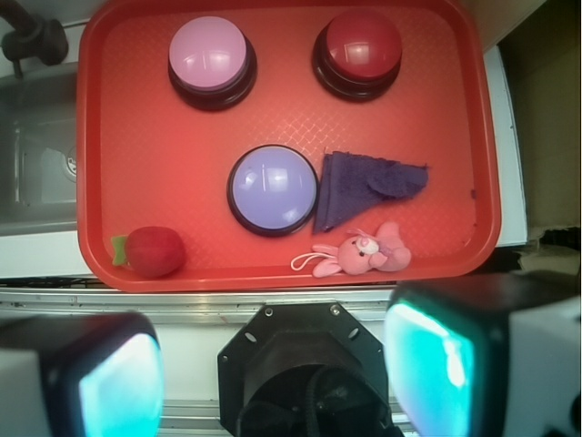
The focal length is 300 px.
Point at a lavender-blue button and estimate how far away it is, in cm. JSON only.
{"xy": [273, 187], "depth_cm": 25.5}
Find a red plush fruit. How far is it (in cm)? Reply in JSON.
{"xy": [156, 251], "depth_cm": 24.3}
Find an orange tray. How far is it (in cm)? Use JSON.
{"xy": [273, 123], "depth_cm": 29.0}
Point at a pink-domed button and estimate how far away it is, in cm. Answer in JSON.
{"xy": [210, 58], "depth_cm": 26.1}
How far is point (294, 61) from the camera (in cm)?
29.3
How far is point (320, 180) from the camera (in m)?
0.288
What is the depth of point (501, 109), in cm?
31.6
